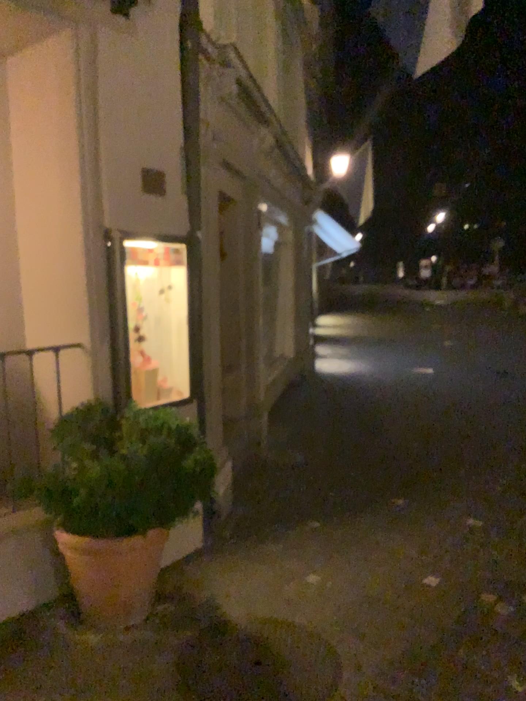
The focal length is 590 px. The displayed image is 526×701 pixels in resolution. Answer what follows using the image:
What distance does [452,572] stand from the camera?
11.3ft

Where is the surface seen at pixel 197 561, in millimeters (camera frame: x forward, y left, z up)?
(3570, 391, -1323)

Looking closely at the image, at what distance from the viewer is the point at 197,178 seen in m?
3.54

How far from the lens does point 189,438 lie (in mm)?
2805

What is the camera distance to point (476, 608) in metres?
3.06

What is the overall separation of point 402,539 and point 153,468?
82.8 inches

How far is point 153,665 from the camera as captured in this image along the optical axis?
99.9 inches

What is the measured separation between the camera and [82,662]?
2557 millimetres

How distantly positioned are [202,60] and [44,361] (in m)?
2.04

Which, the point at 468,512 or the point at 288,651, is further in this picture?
the point at 468,512

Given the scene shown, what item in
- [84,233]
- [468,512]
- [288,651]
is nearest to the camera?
[288,651]

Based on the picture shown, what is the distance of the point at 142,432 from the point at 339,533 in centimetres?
188

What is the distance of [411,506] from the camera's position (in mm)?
4500

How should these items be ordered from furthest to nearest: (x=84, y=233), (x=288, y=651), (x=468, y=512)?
(x=468, y=512)
(x=84, y=233)
(x=288, y=651)

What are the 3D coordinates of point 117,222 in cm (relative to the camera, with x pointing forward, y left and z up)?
(314, 77, 64)

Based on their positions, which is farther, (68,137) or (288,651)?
(68,137)

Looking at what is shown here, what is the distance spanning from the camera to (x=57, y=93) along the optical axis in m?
3.13

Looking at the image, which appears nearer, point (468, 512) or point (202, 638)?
point (202, 638)

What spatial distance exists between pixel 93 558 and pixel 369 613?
1399 millimetres

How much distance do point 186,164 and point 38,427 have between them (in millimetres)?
1773

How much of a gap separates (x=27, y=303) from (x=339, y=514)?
2.61 metres

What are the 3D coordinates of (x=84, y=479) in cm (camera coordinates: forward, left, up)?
(244, 73, -56)

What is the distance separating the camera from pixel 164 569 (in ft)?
11.1
